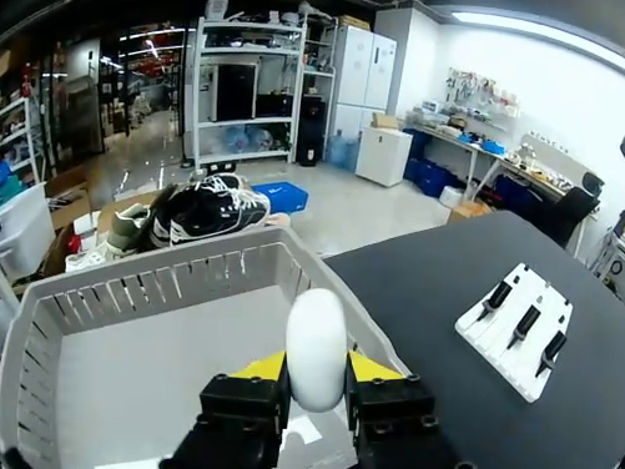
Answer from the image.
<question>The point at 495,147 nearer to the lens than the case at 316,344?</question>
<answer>No</answer>
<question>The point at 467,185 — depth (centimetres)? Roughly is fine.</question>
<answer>268 cm, roughly.</answer>
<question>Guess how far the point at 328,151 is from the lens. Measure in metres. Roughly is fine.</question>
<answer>That's 3.27 m.</answer>
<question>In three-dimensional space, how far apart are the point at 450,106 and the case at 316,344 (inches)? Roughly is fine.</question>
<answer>About 157 in apart.</answer>
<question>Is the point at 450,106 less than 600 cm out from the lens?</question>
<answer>Yes</answer>
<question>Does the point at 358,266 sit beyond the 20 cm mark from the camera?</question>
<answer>Yes</answer>
